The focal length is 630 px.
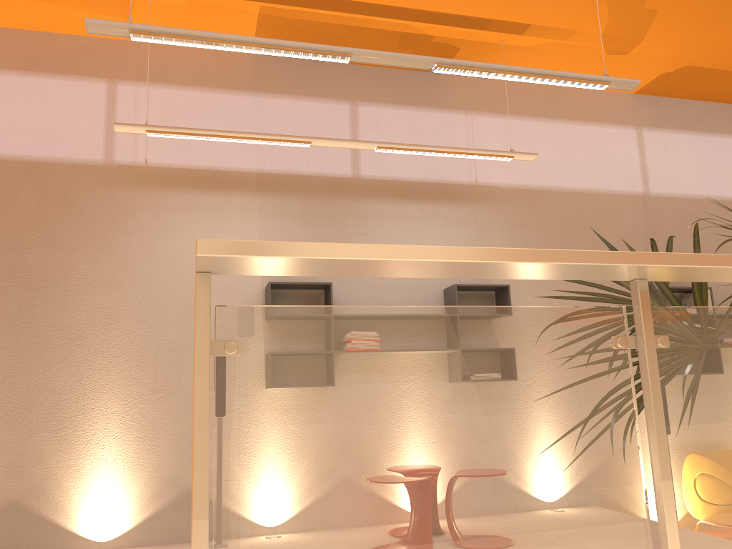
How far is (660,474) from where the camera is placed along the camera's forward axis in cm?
140

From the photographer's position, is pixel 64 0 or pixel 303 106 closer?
pixel 64 0

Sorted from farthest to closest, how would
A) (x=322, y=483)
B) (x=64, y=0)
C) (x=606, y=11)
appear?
(x=606, y=11) > (x=64, y=0) > (x=322, y=483)

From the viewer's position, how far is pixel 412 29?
5090 mm

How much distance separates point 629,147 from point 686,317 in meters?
5.17

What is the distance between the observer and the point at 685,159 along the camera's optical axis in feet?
20.9

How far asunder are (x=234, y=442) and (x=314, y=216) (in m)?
4.08

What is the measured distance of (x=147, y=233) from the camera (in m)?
4.84

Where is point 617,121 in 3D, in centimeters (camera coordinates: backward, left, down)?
(-623, -247, -151)

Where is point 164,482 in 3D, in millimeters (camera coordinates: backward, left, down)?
(-4539, 1446, 1492)

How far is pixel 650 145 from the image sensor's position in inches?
247

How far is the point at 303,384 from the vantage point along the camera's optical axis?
1.27 meters

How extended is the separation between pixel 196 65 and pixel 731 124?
17.7 feet

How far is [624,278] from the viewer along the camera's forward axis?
147 centimetres

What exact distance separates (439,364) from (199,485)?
0.54 m

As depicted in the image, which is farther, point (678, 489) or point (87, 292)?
point (87, 292)

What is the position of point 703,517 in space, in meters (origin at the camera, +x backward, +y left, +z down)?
(-1.45, -0.77, 0.56)

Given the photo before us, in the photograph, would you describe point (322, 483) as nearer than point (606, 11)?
Yes

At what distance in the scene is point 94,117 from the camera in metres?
4.91

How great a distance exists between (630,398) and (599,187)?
16.3 ft

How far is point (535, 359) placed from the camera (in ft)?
4.65

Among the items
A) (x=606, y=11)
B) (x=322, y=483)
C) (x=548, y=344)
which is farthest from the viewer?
(x=606, y=11)

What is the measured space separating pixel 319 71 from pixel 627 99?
3.12 metres
